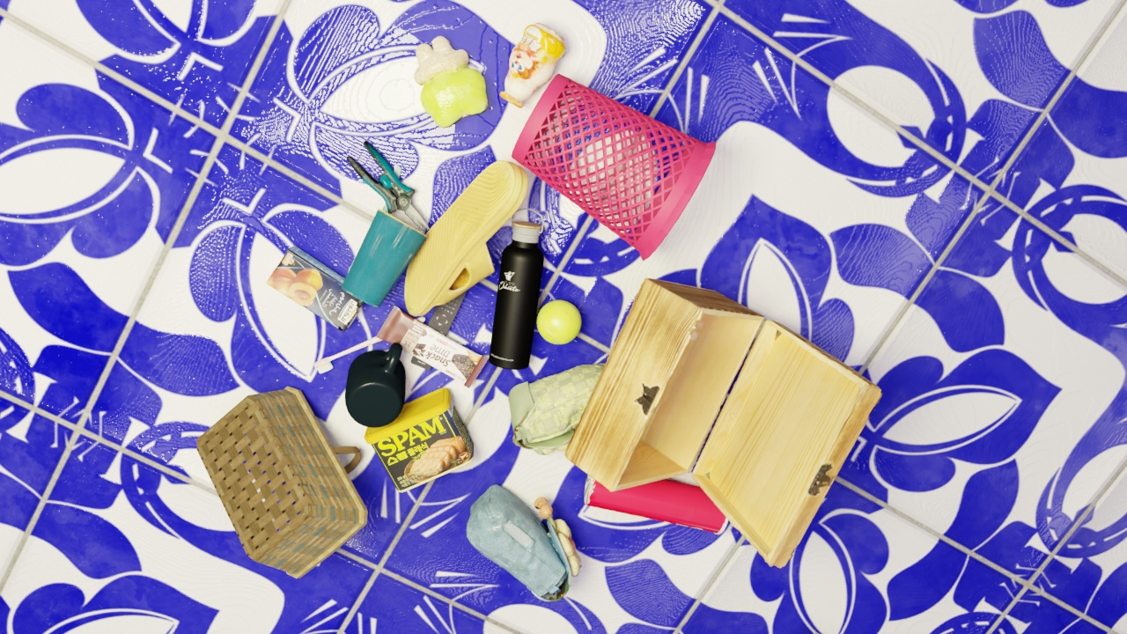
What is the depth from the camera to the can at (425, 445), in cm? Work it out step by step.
Edges: (380, 461), (462, 420)
True span across the line of sight ≈ 13.8 cm
Span in the image = √((462 - 380)² + (461 - 420)²) = 92 px
Focal length ≈ 810 px
Distance from the camera = focal length × true span / span in the image = 810 × 13.8 / 92 = 121.5 cm
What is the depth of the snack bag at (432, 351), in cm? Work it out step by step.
Edges: (384, 321), (479, 373)
True span across the line of sight ≈ 15.8 cm
Span in the image = √((479 - 384)² + (373 - 321)²) = 108 px
Distance from the camera = focal length × true span / span in the image = 810 × 15.8 / 108 = 118.5 cm
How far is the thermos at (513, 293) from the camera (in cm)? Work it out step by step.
Edges: (526, 219), (508, 368)
True span across the line of sight ≈ 21.7 cm
Span in the image = √((526 - 508)² + (368 - 219)²) = 150 px
Distance from the camera = focal length × true span / span in the image = 810 × 21.7 / 150 = 117.2 cm
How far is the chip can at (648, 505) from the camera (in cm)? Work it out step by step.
Edges: (585, 488), (726, 519)
True span across the line of sight ≈ 22.7 cm
Span in the image = √((726 - 585)² + (519 - 488)²) = 144 px
Distance from the camera = focal length × true span / span in the image = 810 × 22.7 / 144 = 127.7 cm
